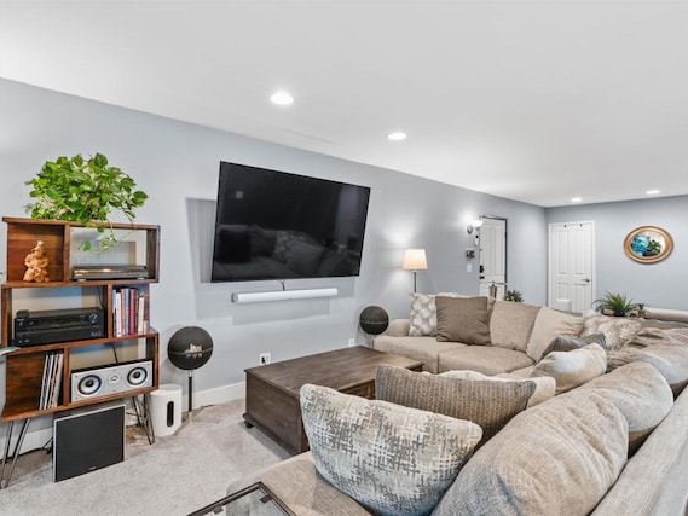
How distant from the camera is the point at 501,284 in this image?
6498 mm

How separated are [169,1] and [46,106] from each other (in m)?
1.47

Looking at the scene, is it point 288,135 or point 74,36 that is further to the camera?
point 288,135

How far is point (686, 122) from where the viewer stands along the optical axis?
303 centimetres

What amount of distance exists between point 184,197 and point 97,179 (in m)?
0.90

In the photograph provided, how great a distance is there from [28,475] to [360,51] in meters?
2.99

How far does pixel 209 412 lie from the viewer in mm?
2972

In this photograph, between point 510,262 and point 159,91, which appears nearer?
point 159,91

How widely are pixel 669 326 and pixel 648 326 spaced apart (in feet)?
0.33

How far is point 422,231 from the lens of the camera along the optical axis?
507 centimetres

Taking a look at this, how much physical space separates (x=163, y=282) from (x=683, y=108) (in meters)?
4.01

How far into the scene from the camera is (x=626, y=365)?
4.78 feet

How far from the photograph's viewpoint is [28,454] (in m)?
2.31

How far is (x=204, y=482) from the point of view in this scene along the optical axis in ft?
6.82

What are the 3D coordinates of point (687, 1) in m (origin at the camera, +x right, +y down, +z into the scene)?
(1.43, -1.07, 1.63)

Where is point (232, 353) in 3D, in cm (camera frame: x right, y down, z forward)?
(-98, 84, 331)

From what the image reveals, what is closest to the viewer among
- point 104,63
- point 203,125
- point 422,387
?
point 422,387

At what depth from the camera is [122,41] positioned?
1.89 m

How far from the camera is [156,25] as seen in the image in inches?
69.5

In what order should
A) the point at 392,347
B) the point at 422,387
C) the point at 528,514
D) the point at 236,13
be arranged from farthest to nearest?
1. the point at 392,347
2. the point at 236,13
3. the point at 422,387
4. the point at 528,514

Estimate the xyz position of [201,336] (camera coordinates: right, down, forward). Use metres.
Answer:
(-1.07, 0.59, 2.80)

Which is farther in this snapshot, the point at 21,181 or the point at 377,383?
the point at 21,181

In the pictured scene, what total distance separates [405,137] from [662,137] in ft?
7.21
